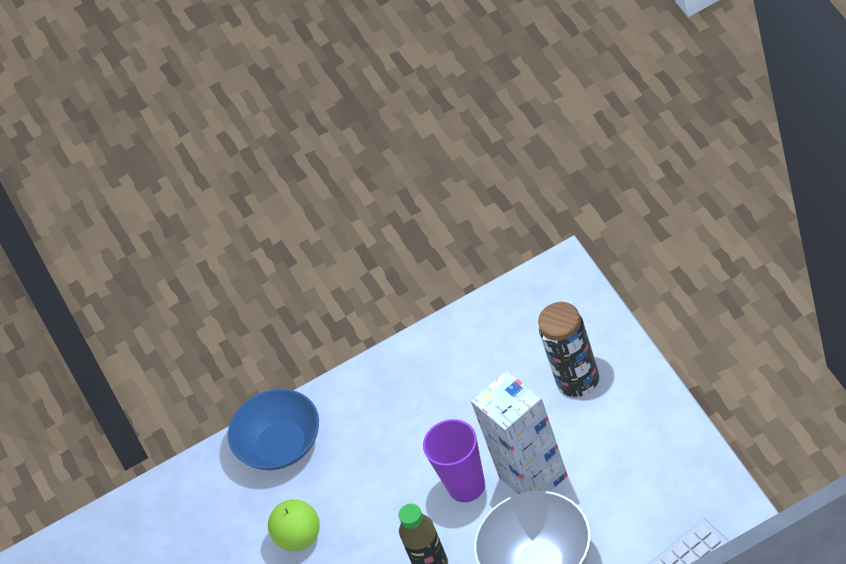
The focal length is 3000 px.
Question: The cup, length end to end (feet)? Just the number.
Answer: 0.4

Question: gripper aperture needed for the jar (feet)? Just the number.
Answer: 0.2

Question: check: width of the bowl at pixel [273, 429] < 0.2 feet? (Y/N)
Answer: N.

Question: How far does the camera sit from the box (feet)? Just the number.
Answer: 12.7

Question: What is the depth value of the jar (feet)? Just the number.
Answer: 13.1

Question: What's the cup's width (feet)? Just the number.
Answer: 0.2

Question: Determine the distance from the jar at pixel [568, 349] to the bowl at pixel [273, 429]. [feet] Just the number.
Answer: 1.5

